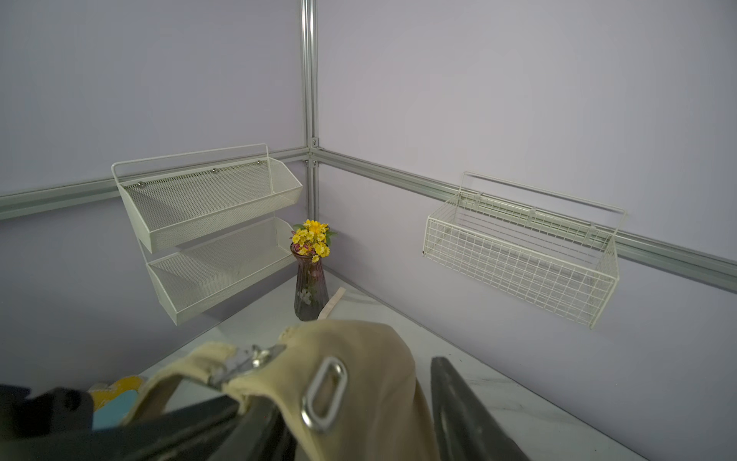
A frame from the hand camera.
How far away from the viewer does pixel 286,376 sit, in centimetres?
Roughly 7.3 cm.

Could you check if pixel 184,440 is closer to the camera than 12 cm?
Yes.

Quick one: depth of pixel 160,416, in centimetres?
Roughly 7.5 cm.

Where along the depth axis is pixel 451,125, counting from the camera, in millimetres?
Roughly 546 mm.

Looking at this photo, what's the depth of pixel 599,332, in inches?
Roughly 19.6 in.

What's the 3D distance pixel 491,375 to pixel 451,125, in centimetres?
Roughly 55.9 cm.

